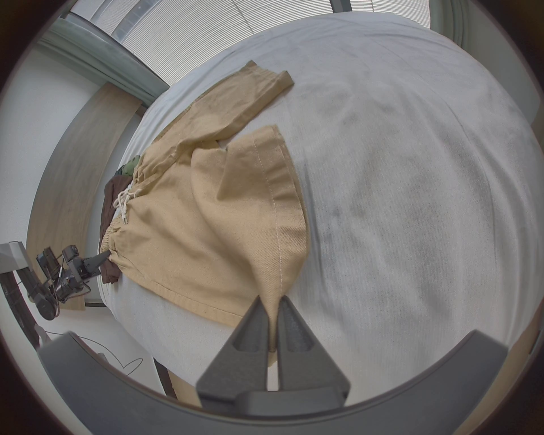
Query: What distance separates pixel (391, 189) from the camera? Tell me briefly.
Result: Around 109 millimetres.
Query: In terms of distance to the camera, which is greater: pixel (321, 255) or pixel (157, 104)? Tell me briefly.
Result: Farther: pixel (157, 104)
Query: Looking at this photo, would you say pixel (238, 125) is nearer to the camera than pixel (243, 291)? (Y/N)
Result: N.
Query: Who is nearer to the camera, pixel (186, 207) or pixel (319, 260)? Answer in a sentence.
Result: It looks like pixel (319, 260) is nearer.
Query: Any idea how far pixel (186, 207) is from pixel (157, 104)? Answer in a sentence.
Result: It's about 1132 millimetres.
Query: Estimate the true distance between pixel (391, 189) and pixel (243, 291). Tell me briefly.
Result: 171 millimetres
